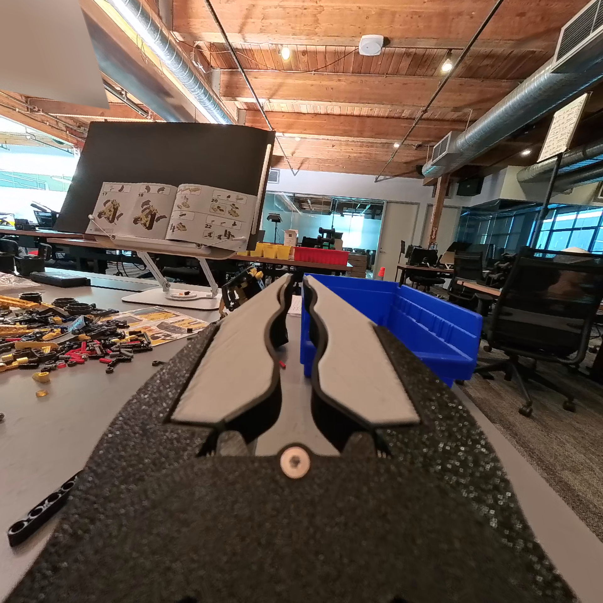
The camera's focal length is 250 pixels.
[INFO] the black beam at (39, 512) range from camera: 5.6 inches.
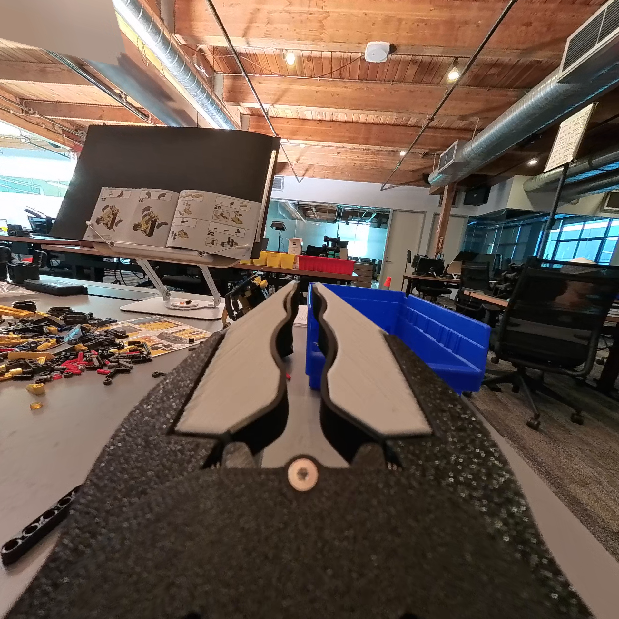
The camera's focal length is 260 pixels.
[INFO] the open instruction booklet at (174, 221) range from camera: 20.6 inches.
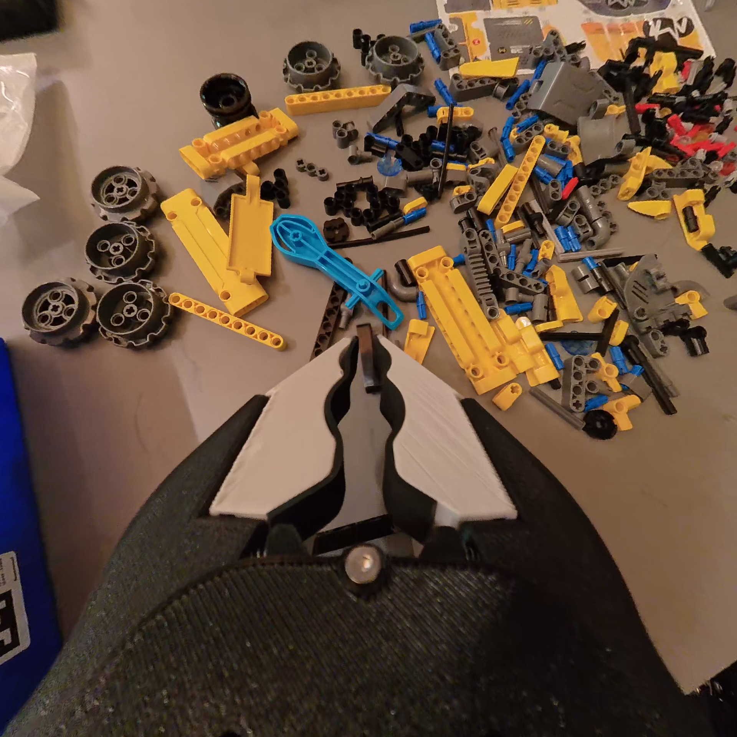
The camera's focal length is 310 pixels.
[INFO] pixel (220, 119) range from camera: 7.7 inches.
